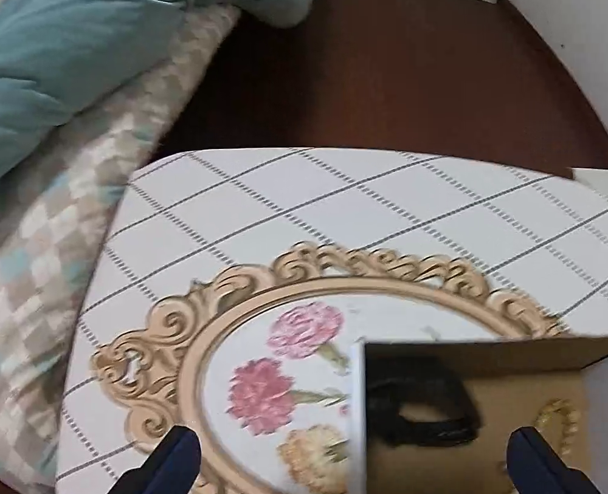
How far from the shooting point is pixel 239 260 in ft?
0.890

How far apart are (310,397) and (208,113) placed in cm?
105.0

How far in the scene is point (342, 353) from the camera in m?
0.229

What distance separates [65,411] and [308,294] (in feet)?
0.679

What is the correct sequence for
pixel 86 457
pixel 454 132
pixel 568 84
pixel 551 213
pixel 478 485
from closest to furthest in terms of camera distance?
pixel 478 485
pixel 86 457
pixel 551 213
pixel 454 132
pixel 568 84

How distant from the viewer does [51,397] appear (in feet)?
0.819

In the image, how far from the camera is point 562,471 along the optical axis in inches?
2.49

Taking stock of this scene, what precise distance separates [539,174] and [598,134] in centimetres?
102.1

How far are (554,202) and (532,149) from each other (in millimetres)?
836

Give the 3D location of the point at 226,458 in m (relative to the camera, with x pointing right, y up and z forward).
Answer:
(-0.052, -0.126, 0.199)

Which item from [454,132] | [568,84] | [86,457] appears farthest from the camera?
[568,84]

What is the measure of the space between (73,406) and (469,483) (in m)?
0.283

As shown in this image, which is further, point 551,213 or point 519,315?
point 551,213

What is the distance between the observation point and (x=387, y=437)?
7.71 inches

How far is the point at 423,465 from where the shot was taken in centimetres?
18.5

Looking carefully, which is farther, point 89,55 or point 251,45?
point 251,45

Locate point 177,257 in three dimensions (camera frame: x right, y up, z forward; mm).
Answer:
(-98, -6, 278)

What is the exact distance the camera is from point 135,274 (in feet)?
0.900

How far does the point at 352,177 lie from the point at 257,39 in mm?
1313

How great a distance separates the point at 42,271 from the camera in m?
0.271

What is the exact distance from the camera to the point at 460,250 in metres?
0.262

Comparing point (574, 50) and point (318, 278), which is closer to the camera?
point (318, 278)

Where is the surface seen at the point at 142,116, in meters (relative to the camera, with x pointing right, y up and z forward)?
(-0.189, 0.158, 0.391)
